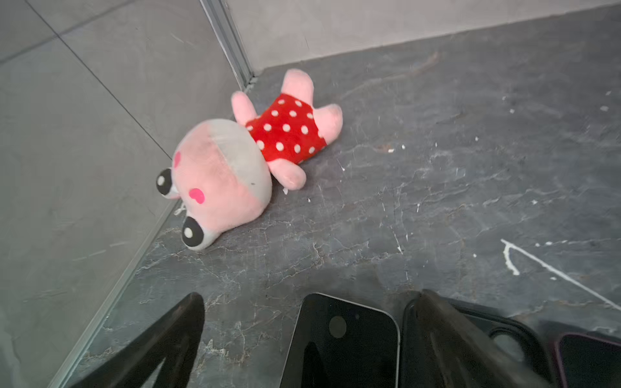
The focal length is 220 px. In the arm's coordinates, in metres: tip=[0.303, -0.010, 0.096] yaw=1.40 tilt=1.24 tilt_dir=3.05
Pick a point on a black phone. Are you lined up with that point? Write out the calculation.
Black phone: pixel (343, 349)
Where the gripper would land if lowered straight down: (336, 345)
Error right in the image ≈ 0.006 m
Error up in the image ≈ -0.003 m
Image right, in the arm's axes = (cos(yaw), sin(yaw)) = (cos(1.40), sin(1.40)) = (0.170, 0.985)
Image up, in the arm's axes = (-sin(yaw), cos(yaw)) = (-0.985, 0.170)
Move = error right * image right + error up * image up = 0.006 * (0.170, 0.985) + (-0.003) * (-0.985, 0.170) = (0.004, 0.005) m
Goal = tip + move = (0.303, -0.010) + (0.004, 0.005) = (0.307, -0.005) m
Distance to move = sqrt(0.004^2 + 0.005^2) = 0.006 m
Lined up (within 0.02 m)? 0.006 < 0.02, so yes
